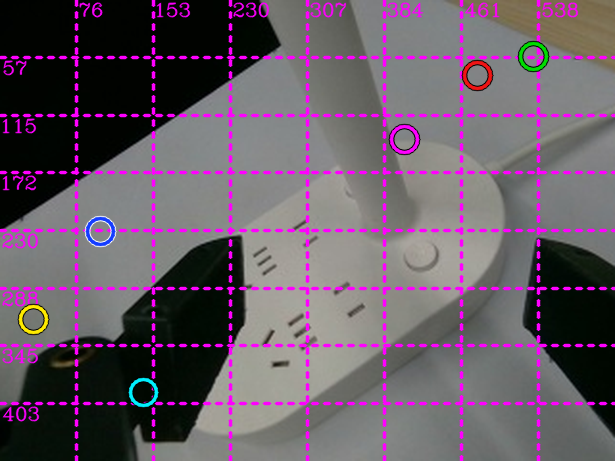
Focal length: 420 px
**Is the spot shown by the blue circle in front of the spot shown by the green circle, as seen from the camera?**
Nope

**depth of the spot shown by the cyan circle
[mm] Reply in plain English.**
It's 70 millimetres away.

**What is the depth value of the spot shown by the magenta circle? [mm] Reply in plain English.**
About 262 millimetres from the camera.

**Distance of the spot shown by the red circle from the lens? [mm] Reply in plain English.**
The camera is 266 millimetres from the spot shown by the red circle.

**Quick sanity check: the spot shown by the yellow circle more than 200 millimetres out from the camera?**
Yep

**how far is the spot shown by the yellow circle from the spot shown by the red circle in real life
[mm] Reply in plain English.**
That's roughly 341 millimetres.

